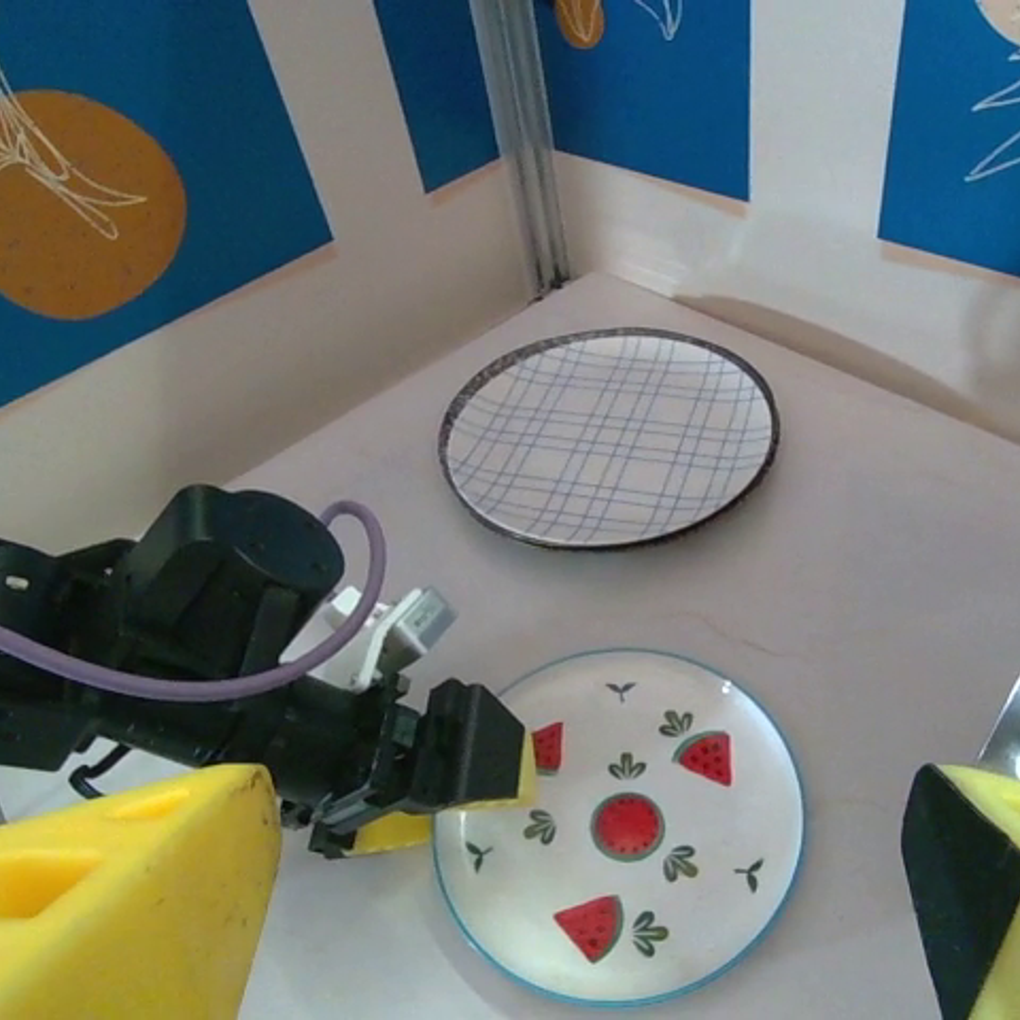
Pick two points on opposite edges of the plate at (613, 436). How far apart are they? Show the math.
Real span ≈ 26.6 cm
Edge pixels: (440, 438), (776, 438)
Apparent span = 776 - 440 = 336 px
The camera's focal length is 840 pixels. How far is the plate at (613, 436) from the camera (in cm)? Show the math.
Distance from the camera = focal length * real span / apparent span = 840 * 26.6 / 336 = 66.5 cm
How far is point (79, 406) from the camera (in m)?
0.680
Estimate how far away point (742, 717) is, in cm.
50.2
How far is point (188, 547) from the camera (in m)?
0.304
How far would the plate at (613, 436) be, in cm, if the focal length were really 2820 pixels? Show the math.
Distance from the camera = focal length * real span / apparent span = 2820 * 26.6 / 336 = 223.2 cm
